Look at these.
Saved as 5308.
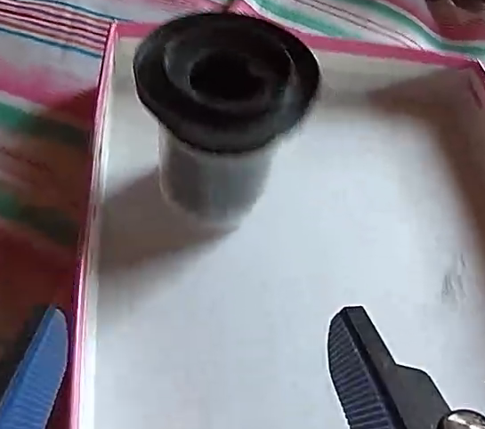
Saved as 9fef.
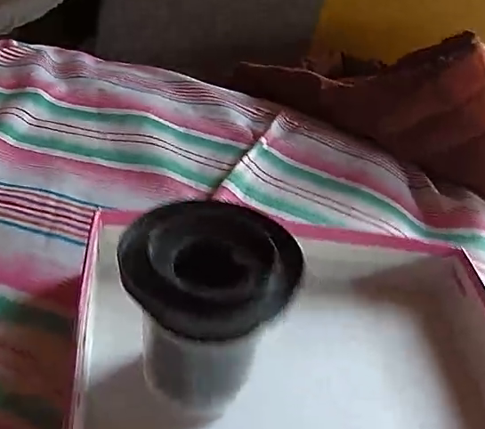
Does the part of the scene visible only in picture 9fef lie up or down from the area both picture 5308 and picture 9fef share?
Up
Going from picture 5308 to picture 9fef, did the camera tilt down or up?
Up
